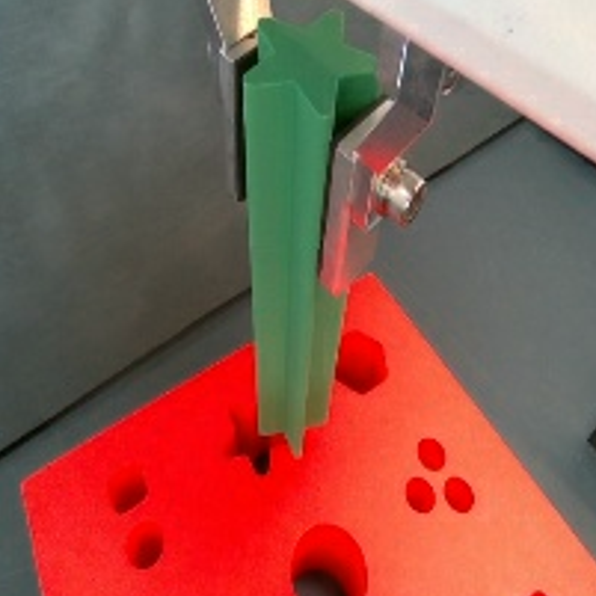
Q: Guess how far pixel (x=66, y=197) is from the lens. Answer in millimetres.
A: 297 mm, roughly.
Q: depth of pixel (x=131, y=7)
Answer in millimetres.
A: Maybe 315 mm.
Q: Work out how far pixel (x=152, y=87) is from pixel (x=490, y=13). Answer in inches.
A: 11.4 in or so.
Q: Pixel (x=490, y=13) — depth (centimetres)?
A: I'd say 7.7 cm.
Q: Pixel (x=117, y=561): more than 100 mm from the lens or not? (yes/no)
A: Yes
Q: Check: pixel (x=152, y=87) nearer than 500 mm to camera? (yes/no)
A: Yes
